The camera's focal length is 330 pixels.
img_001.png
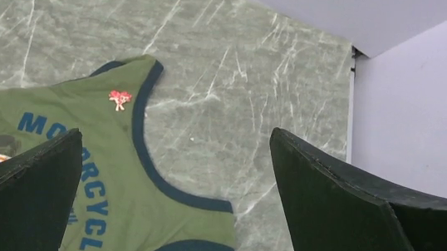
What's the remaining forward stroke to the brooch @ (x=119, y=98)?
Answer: Around 213 mm
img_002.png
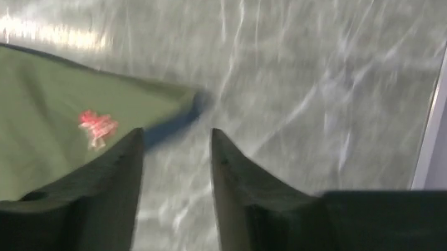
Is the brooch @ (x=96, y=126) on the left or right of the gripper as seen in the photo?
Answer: Left
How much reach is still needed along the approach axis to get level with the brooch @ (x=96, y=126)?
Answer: Around 65 mm
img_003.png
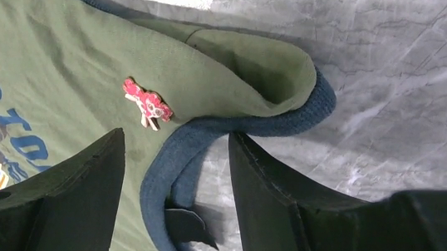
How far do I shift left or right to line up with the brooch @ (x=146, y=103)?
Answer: Left by 16 mm
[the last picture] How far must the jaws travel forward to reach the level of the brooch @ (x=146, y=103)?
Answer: Around 21 mm
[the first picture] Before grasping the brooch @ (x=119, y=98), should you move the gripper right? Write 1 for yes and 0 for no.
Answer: 0
